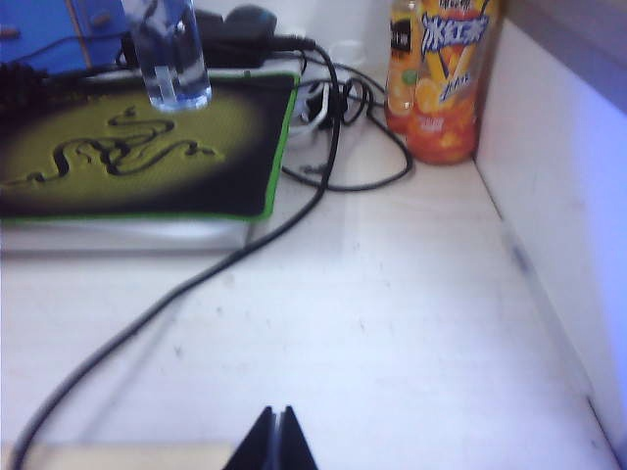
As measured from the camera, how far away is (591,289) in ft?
0.78

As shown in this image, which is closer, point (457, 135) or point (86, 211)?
point (86, 211)

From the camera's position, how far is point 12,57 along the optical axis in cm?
48.8

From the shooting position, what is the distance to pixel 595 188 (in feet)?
0.77

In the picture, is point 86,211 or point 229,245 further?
point 229,245

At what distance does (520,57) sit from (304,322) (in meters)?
0.25

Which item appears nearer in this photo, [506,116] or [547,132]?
[547,132]

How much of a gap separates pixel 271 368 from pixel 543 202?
8.02 inches

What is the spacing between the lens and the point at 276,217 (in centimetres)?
36.9

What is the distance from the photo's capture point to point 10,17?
463 mm

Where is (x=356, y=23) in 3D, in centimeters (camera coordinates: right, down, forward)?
(5.2, -29.9, 63.5)

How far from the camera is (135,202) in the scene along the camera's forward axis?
0.29 meters

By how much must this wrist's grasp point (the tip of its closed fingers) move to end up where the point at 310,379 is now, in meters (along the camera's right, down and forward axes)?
(0.004, 0.044, 0.154)

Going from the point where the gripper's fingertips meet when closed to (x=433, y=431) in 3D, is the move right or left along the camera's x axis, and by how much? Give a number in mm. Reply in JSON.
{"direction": "right", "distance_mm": 66}

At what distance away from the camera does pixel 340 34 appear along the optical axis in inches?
25.41

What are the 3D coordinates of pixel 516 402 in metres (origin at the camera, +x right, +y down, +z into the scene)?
(0.104, 0.089, 0.235)

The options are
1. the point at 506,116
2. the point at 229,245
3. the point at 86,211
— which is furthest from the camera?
the point at 506,116

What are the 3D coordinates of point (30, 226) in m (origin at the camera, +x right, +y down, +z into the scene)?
(-0.193, -0.005, 0.299)

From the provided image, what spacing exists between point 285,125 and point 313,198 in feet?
0.22

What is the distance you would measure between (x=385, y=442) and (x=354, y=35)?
57.5 cm

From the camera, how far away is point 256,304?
295 millimetres

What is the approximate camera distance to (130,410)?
0.780 feet

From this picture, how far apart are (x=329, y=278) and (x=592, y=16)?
0.713ft

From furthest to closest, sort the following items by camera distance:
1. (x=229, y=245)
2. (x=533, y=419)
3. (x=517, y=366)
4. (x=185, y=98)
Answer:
(x=185, y=98)
(x=229, y=245)
(x=517, y=366)
(x=533, y=419)

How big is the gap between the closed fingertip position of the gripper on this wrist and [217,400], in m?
0.16

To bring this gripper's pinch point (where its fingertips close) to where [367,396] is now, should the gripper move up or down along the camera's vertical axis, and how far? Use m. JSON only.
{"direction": "down", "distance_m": 0.050}

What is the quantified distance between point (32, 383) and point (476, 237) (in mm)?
309
